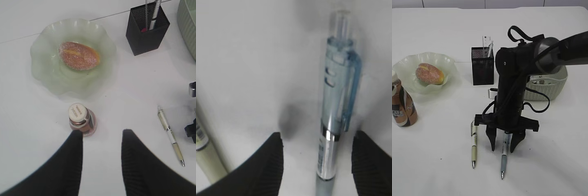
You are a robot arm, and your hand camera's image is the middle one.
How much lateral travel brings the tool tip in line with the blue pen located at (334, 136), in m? right 0.009 metres
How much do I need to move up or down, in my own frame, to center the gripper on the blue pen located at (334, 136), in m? up 0.007 metres
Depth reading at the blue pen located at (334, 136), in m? 0.110 metres
